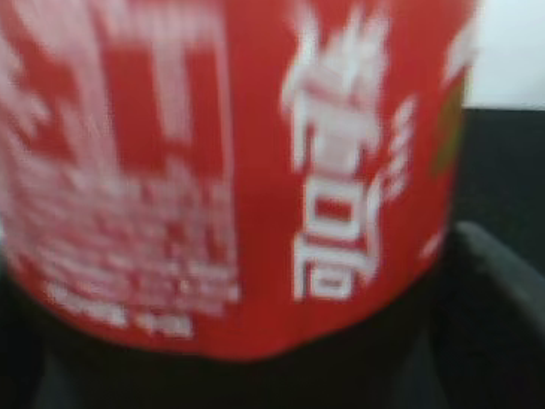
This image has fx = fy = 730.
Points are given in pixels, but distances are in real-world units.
Straight-line distance, pixel (465, 263) to pixel (526, 221): 148 millimetres.
Pixel (465, 263) appears at a camera distance of 103 millimetres.
Pixel (483, 375) sits 100 millimetres from the camera.
Straight-line distance, pixel (530, 321) to pixel (486, 293): 11 millimetres.
Of pixel (15, 366) and pixel (526, 221), the camera is farther from pixel (526, 221).
Pixel (486, 293) lies at roughly 97 millimetres from the camera.
Seen from the camera, pixel (530, 321) lies at a depth of 87 millimetres.
